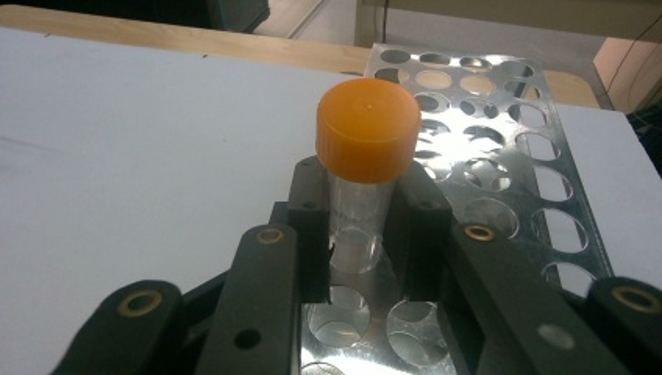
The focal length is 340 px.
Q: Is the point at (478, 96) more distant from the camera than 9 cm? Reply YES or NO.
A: YES
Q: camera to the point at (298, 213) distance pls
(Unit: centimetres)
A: 7.4 cm
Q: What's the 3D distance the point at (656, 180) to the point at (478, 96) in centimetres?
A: 17.4 cm
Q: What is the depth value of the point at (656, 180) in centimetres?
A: 24.4 cm
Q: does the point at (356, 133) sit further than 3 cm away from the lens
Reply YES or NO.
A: YES
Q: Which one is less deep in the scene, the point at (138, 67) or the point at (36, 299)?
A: the point at (36, 299)
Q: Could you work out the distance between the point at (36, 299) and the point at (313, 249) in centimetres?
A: 19.0 cm
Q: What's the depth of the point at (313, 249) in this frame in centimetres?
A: 7.6 cm
